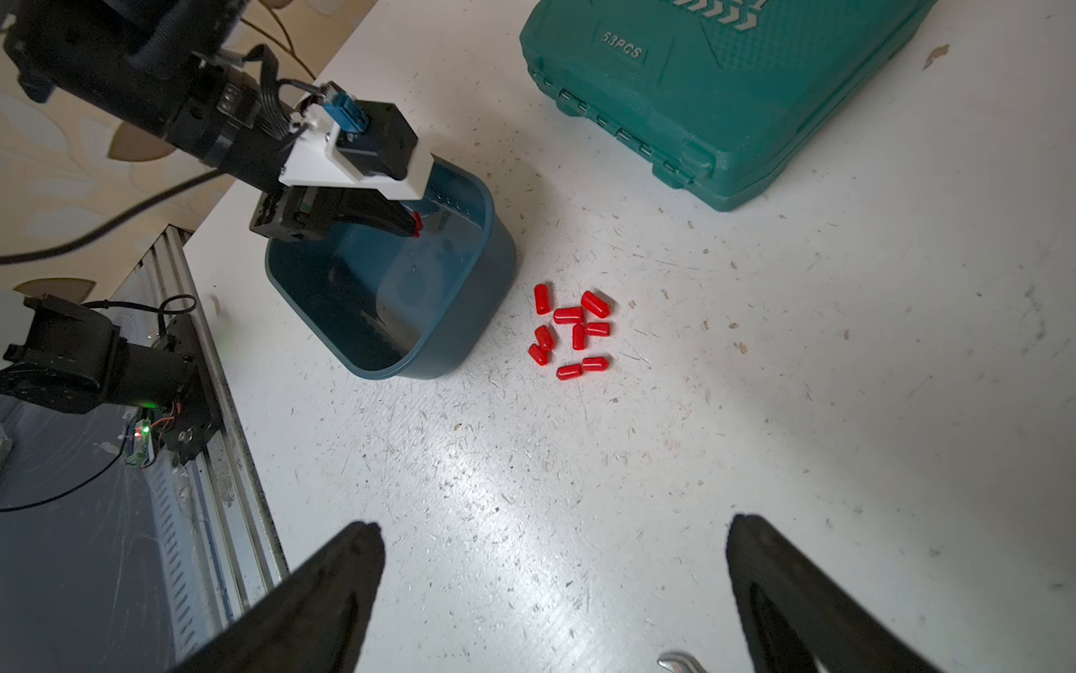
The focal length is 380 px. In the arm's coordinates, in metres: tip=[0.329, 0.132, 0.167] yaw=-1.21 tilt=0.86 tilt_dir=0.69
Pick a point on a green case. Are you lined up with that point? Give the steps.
Green case: at (712, 82)
Spot straight below the gripper: (637, 501)
Gap right in the image ~ 0.070 m
Gap up in the image ~ 0.237 m
Image right, in the arm's axes = (cos(yaw), sin(yaw)) = (cos(-1.21), sin(-1.21)) = (0.353, -0.936)
Image up, in the arm's axes = (-sin(yaw), cos(yaw)) = (0.936, 0.353)
Move = gap right * image right + gap up * image up = 0.070 * (0.353, -0.936) + 0.237 * (0.936, 0.353) = (0.247, 0.018) m
Goal = tip + move = (0.329, 0.132) + (0.247, 0.018) = (0.576, 0.150) m
Length of the move = sqrt(0.247**2 + 0.018**2) = 0.248 m
Lined up (within 0.02 m)? 0.248 >= 0.02, so no
